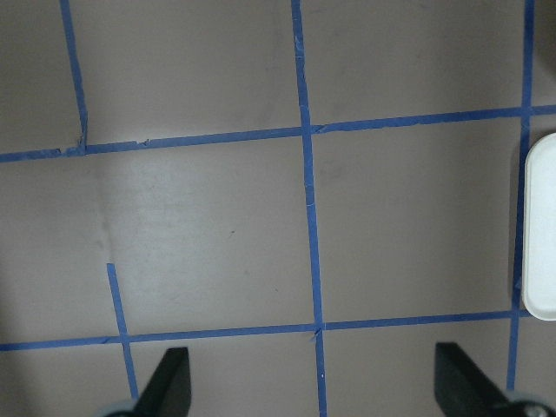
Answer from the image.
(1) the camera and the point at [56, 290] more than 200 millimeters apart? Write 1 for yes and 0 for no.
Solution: 1
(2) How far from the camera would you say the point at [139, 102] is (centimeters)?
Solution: 44.5 centimeters from the camera.
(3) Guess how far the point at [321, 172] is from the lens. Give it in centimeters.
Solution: The camera is 45.7 centimeters from the point at [321, 172].
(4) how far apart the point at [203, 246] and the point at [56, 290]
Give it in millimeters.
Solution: 196 millimeters or so.
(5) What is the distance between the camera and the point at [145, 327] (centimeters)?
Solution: Estimated at 50.8 centimeters.
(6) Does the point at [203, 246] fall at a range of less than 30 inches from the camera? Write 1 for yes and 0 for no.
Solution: 1
